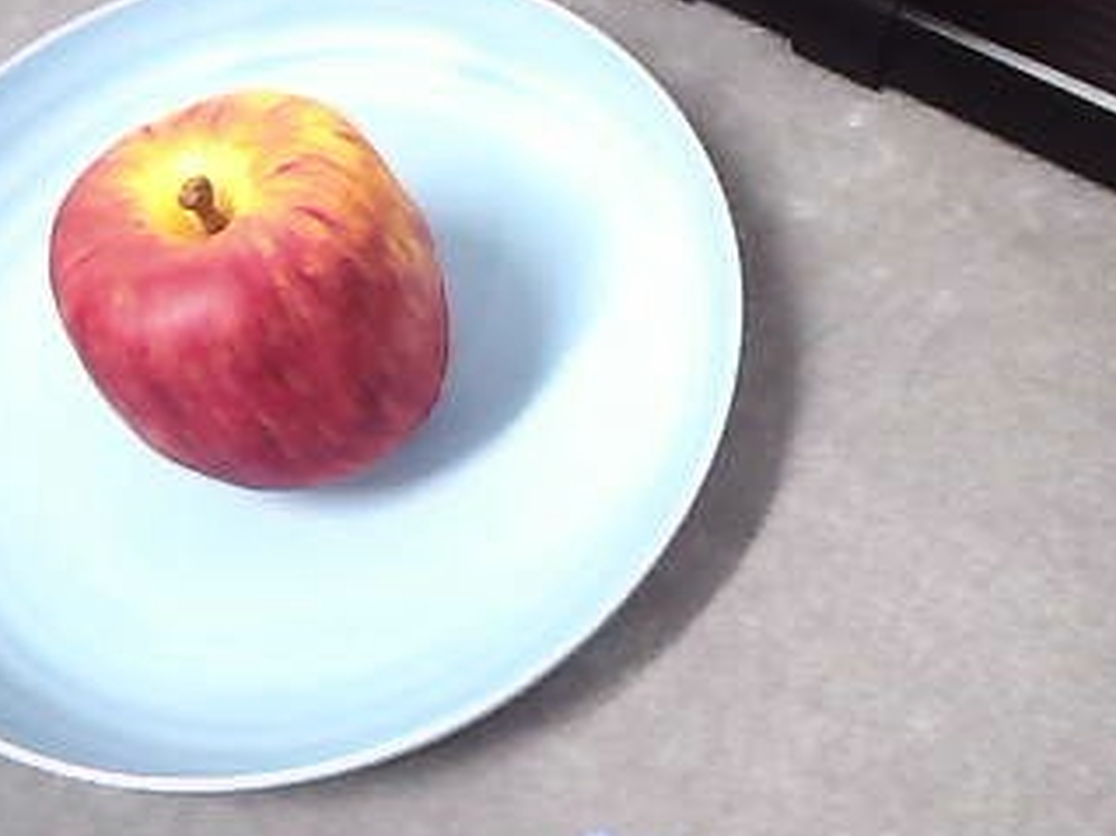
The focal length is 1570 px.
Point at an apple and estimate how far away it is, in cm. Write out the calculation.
Pixel: (253, 285)
Edges: (166, 117), (346, 477)
Apparent span = sqrt((346 - 166)**2 + (477 - 117)**2) = 402 px
Real span ~ 7.2 cm
Depth = focal length * real span / apparent span = 1570 * 7.2 / 402 = 28.1 cm
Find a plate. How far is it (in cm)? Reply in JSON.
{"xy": [533, 459], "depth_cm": 33.0}
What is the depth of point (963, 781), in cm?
29.9
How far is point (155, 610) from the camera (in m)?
0.323
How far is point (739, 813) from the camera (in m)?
0.301
